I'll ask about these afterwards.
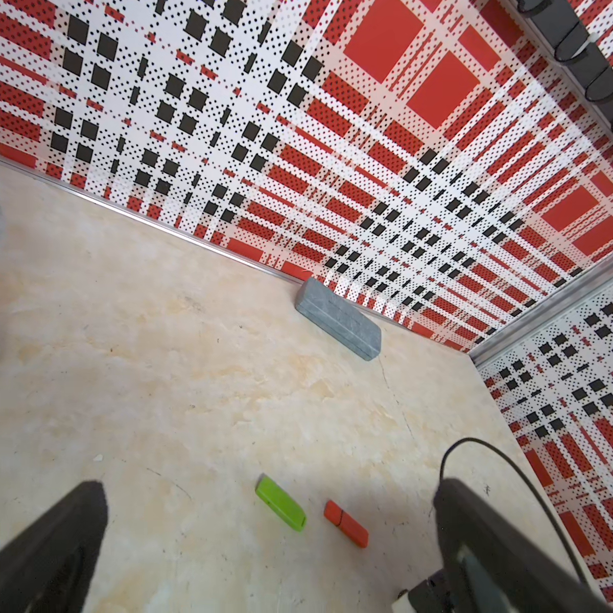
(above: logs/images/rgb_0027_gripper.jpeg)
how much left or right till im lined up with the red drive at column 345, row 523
right: 8.4 cm
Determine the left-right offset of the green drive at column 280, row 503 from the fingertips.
right: 1.2 cm
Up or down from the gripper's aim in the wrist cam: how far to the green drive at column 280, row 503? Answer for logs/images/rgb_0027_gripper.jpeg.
down: 23.6 cm
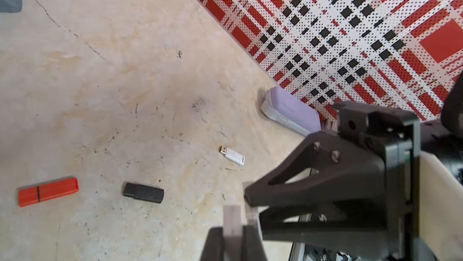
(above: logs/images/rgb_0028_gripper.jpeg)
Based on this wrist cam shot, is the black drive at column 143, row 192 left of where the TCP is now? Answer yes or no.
yes
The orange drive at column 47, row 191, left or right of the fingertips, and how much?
left: 21.2 cm
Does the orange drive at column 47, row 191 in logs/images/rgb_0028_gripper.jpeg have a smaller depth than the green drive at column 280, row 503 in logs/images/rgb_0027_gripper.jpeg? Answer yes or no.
yes
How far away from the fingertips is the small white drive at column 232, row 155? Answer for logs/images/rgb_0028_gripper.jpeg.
36.3 cm
